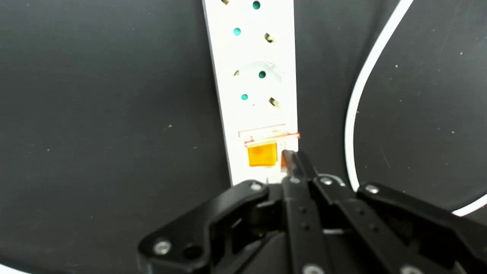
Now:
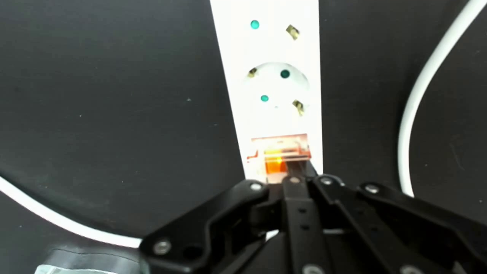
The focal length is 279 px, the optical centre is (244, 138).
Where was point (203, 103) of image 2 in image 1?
[181, 124]
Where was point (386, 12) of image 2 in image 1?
[327, 42]
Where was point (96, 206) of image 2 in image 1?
[56, 250]
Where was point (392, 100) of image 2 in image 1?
[338, 109]
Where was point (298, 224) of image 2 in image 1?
on the gripper
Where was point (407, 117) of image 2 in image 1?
[350, 118]
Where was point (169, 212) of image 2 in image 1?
hidden
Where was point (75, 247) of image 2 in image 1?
out of view
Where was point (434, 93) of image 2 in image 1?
[365, 101]
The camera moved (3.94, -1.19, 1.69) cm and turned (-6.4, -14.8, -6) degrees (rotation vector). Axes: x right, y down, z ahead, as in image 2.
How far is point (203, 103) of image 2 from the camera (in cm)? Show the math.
In image 1: (181, 124)
Lens distortion: small
Without the rotation = (181, 124) rotated by (6.4, 14.8, 6) degrees = (257, 90)
Shift in x = 257 - 203 = 54 px
Pixels from centre = 257 - 244 = 13 px
Depth = (focal length · move right - pixels from centre · move ahead) / shift = (279 · 3.94 - 13 · 1.69) / 54 = (1099.26 - 21.97) / 54 = 1077.29 / 54 = 19.9 cm
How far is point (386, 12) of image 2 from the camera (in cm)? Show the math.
In image 1: (327, 42)
Lens distortion: small
Without the rotation = (327, 42) rotated by (6.4, 14.8, 6) degrees = (435, 5)
Shift in x = 435 - 386 = 49 px
Pixels from centre = 435 - 244 = 191 px
Depth = (focal length · move right - pixels from centre · move ahead) / shift = (279 · 3.94 - 191 · 1.69) / 49 = (1099.26 - 322.79) / 49 = 776.47 / 49 = 15.8 cm
